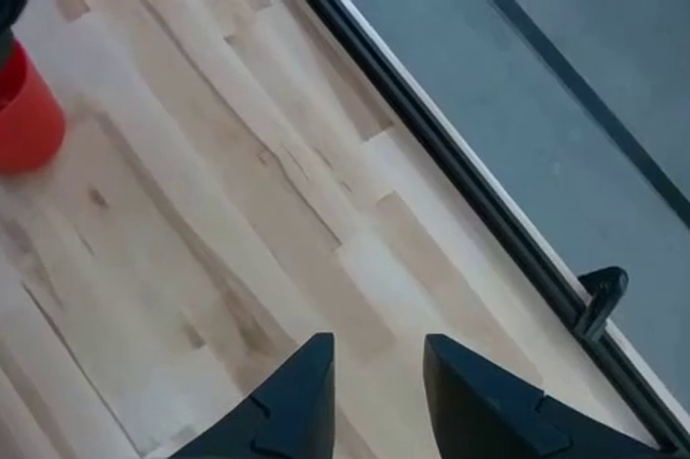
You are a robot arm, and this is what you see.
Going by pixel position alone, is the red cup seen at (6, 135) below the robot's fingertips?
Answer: no
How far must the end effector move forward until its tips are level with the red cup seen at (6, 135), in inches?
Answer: 10 inches
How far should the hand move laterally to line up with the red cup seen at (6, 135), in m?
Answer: left by 0.25 metres
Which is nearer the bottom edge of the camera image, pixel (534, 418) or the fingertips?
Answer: pixel (534, 418)
